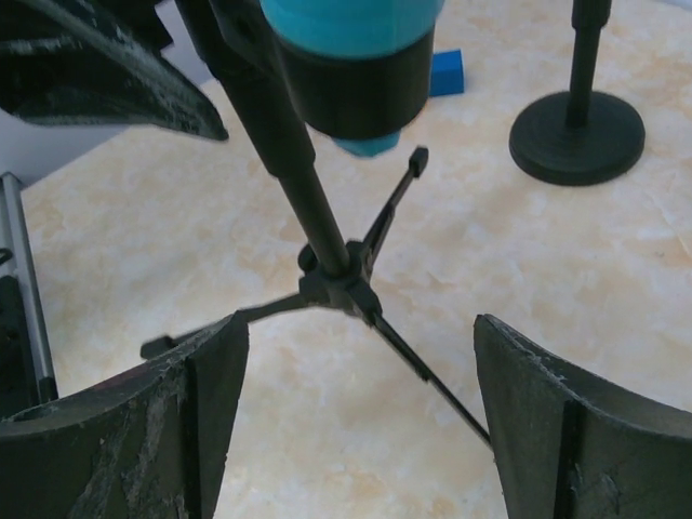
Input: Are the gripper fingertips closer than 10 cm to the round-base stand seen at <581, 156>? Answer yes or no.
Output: no
